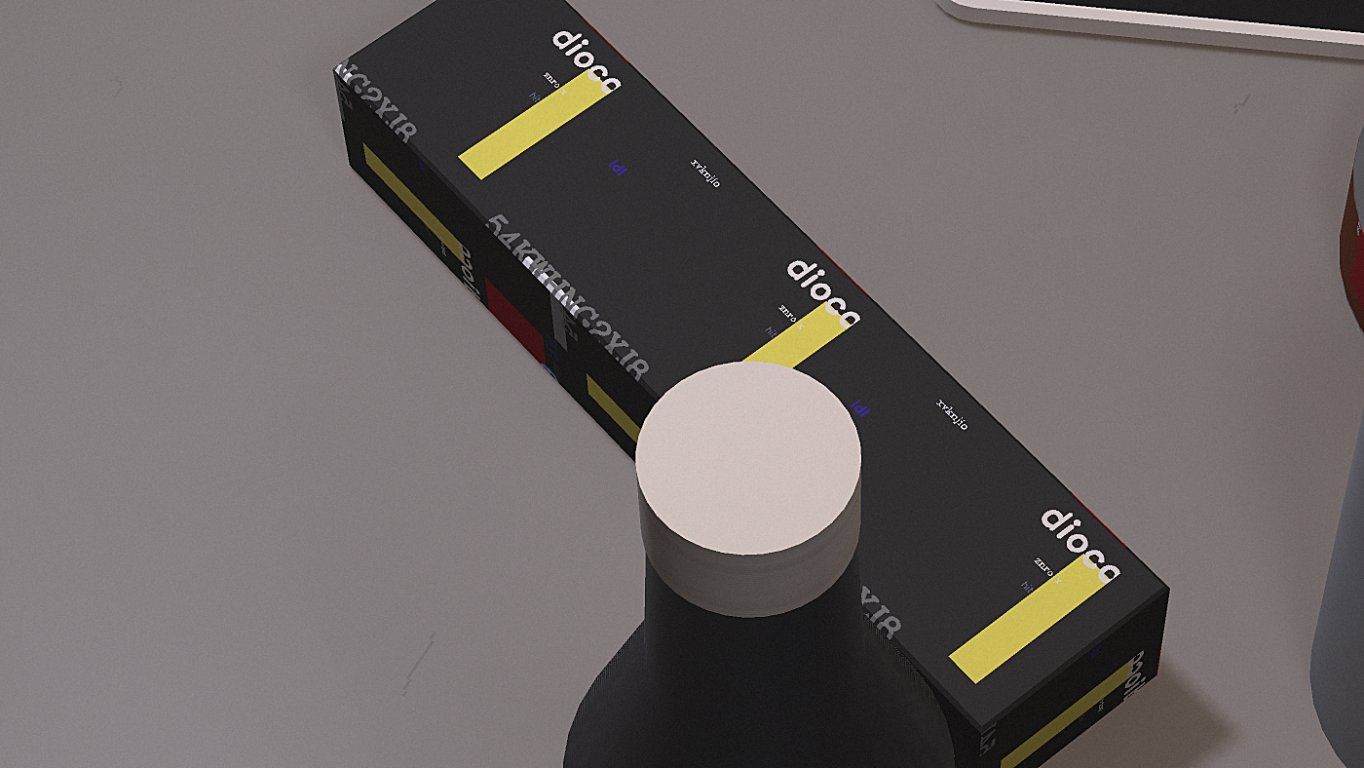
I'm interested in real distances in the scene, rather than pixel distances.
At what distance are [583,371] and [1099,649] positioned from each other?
0.123 meters

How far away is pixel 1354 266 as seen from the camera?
0.798 m

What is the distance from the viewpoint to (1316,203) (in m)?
0.827

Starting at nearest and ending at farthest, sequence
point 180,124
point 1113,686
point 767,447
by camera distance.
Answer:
point 767,447 < point 1113,686 < point 180,124

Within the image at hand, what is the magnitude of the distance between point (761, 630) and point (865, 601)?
201 mm

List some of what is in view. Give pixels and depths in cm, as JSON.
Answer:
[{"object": "box", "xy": [727, 278], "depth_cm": 77.8}]

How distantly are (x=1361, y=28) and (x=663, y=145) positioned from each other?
0.156 m

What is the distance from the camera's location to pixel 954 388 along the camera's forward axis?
763 millimetres

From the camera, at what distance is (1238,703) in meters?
0.766

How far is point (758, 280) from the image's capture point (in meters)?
0.778

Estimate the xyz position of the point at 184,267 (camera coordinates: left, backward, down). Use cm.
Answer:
(10.3, -82.7, -2.4)

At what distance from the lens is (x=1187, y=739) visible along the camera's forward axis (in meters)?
0.762

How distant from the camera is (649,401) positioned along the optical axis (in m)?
0.769

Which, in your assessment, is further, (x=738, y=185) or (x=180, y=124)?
(x=180, y=124)

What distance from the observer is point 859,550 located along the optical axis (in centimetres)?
74.5

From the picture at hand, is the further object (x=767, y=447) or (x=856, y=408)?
(x=856, y=408)

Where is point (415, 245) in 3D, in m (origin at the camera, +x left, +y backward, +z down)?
(0.055, -0.828, -0.029)

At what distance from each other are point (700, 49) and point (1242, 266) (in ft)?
0.413
